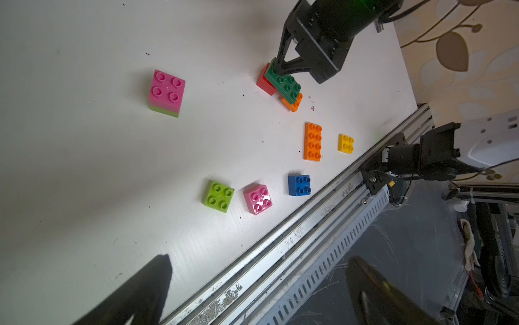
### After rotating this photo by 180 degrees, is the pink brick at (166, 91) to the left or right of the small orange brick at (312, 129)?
Right.

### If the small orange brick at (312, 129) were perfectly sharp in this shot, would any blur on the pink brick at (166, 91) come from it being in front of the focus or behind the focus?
In front of the focus.

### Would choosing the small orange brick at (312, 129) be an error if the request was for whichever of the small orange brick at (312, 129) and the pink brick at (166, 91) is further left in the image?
Yes.

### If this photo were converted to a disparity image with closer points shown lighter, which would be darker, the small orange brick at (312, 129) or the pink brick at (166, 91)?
The small orange brick.

